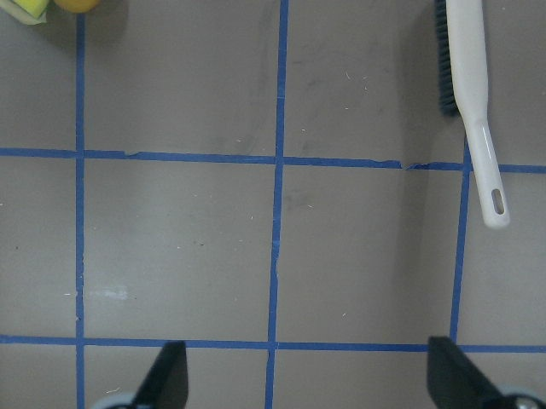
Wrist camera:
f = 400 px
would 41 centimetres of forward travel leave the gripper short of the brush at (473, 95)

no

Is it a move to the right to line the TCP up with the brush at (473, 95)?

yes

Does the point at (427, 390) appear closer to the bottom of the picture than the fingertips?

yes

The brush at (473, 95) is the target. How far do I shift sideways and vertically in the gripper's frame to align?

right by 20.4 centimetres; up by 15.0 centimetres

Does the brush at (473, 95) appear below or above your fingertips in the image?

above

